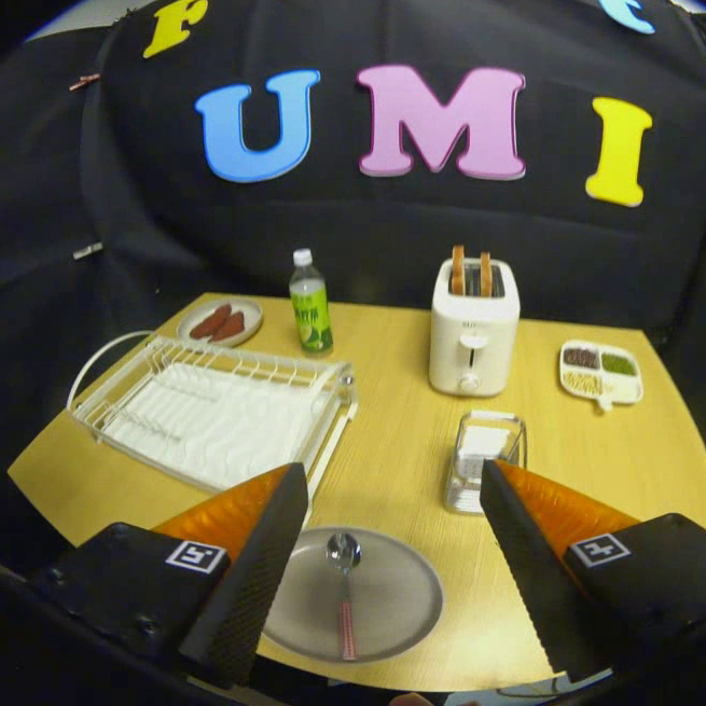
To pick up the white toaster, how wide is it across?
(A) 2.6 centimetres
(B) 24.3 centimetres
(C) 11.6 centimetres
(D) 5.5 centimetres
C

Of the white toaster and the round plate @ (245, 305), which lies nearer to the camera?
(A) the white toaster
(B) the round plate
A

